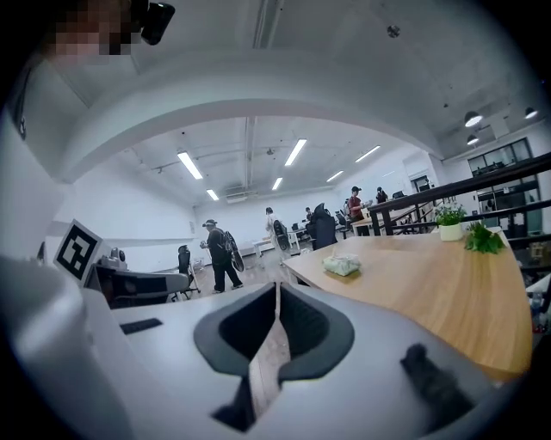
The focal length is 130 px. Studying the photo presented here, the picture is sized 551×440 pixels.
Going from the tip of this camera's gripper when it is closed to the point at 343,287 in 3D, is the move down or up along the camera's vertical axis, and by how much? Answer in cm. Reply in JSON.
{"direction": "down", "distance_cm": 20.4}

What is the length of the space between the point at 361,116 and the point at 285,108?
3.428 ft

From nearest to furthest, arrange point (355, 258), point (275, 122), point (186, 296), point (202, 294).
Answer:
point (355, 258) < point (186, 296) < point (202, 294) < point (275, 122)

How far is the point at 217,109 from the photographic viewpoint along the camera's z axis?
88.9cm

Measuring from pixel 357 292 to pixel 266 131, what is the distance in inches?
149.43

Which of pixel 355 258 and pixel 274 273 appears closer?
pixel 355 258

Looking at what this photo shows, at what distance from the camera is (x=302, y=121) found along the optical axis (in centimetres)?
299.3

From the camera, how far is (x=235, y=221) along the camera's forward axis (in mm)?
5733

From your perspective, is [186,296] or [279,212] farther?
[279,212]

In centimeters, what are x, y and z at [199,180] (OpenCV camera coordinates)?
(-287.6, -142.4, 417.5)

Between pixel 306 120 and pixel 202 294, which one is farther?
pixel 306 120

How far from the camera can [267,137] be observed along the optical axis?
3.346 metres

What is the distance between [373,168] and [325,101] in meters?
5.155

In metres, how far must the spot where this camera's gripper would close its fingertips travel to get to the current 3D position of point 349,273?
0.553

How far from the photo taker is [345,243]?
1062mm

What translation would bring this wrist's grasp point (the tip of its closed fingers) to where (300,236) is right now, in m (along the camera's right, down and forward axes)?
(1.068, 0.827, 6.354)

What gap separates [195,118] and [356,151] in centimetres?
616.4

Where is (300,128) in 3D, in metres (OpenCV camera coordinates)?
(0.627, -2.606, 3.258)

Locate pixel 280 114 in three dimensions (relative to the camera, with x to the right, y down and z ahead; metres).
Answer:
(0.013, -1.095, 1.145)

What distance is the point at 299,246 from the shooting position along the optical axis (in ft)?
18.767

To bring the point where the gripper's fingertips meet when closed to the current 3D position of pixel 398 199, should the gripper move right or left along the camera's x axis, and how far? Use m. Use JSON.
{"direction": "right", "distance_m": 0.990}

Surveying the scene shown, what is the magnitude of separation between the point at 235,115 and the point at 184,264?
287.5 cm

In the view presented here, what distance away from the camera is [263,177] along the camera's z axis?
225.84 inches

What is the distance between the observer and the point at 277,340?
101.6 centimetres

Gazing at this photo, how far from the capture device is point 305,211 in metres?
6.117

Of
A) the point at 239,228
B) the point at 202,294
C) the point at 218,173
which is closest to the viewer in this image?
the point at 202,294

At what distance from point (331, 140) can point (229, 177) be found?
4.054 meters
